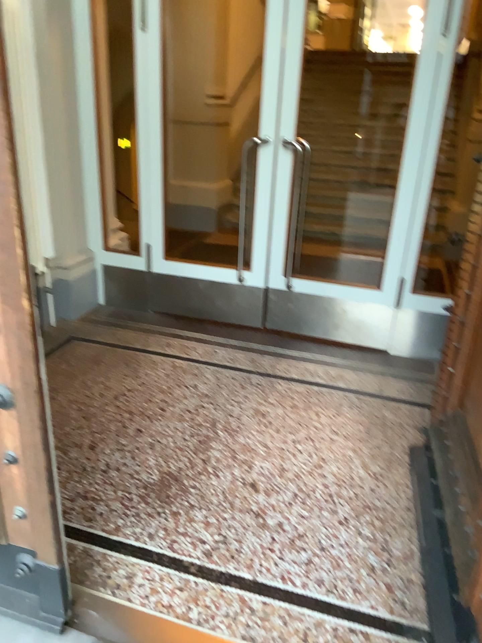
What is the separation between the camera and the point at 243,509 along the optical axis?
210 centimetres

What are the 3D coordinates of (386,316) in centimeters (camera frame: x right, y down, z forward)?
(93, 1, 337)

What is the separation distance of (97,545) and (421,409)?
1760mm

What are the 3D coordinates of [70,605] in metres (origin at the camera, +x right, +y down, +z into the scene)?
(-0.53, 0.90, 1.65)

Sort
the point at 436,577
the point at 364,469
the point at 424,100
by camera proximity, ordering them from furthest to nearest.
1. the point at 424,100
2. the point at 364,469
3. the point at 436,577

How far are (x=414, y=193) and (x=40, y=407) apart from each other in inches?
97.1

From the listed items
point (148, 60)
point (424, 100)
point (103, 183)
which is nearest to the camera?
point (424, 100)

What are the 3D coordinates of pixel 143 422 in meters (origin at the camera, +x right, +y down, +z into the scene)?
(-0.48, 0.53, 2.62)

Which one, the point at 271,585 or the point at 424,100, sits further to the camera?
the point at 424,100

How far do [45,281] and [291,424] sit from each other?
1892 millimetres

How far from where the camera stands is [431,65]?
2.82 meters

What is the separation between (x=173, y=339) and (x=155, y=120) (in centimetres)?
139

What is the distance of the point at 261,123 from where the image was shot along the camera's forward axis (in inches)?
127

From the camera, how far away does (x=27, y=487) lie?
143 centimetres

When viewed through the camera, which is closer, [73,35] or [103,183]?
[73,35]

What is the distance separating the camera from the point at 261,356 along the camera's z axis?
331cm

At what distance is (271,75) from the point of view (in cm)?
310

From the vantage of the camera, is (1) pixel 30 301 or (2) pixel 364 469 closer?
(1) pixel 30 301

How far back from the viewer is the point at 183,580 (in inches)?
70.0

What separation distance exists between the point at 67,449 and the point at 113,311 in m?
1.62

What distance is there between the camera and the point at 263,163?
3.28 metres

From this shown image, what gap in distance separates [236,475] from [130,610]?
2.44 feet

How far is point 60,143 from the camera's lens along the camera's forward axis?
338 cm
